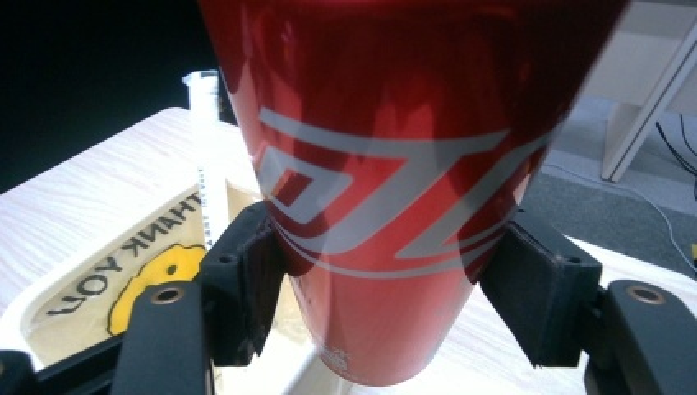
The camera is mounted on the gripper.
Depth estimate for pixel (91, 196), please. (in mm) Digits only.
469

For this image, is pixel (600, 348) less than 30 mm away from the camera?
No

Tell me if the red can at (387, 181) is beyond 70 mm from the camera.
No

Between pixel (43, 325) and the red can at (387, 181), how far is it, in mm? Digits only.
239

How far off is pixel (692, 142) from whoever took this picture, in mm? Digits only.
1599

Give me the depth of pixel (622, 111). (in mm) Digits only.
1557

